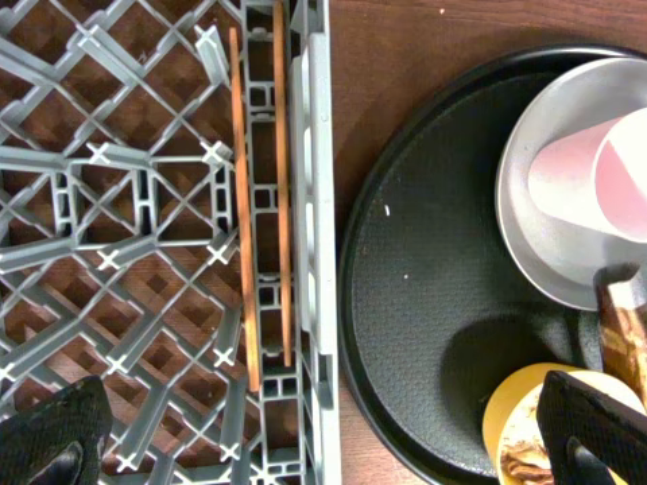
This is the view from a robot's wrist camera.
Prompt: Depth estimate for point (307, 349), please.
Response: approximately 27.8 cm

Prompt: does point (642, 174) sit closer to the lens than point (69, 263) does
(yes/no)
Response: yes

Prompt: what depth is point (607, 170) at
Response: approximately 25.7 cm

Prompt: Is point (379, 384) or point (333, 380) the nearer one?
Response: point (333, 380)

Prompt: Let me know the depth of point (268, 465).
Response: approximately 32.0 cm

